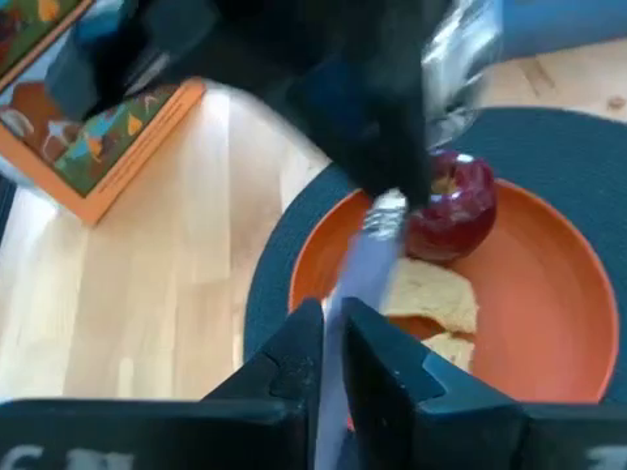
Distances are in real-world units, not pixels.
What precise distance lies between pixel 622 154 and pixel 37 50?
1.462 feet

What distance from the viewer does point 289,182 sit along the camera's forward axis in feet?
1.260

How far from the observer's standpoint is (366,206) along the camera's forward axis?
1.082ft

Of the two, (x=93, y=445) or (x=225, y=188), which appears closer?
(x=93, y=445)

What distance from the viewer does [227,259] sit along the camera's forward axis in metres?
0.355

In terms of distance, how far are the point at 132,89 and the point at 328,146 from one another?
0.073 meters

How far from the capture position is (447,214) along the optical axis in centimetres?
25.2

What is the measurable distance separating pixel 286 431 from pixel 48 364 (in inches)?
14.90

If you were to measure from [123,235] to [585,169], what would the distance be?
396 mm

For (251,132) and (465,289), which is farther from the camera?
(251,132)

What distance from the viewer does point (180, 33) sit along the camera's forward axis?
0.108m

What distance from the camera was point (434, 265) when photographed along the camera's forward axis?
29.7 cm

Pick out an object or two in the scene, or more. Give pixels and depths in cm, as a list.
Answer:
- metal spoon (361, 277): 11.9 cm

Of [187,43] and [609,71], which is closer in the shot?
[187,43]

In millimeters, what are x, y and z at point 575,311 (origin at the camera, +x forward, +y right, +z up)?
(275, 165, -48)

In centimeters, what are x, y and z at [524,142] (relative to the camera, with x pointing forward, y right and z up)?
(36.0, 17.4, 7.6)

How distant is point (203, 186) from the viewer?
39.9 centimetres

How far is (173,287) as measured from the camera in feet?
1.150
